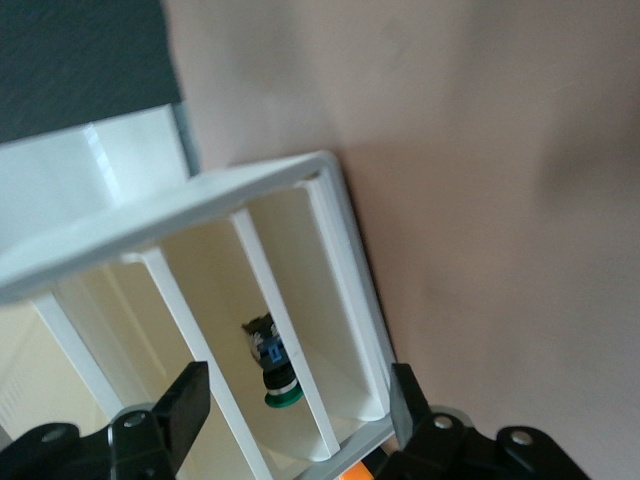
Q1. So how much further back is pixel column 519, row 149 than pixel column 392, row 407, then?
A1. 3.5 cm more distance.

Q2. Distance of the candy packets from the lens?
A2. The camera can't see the candy packets from here.

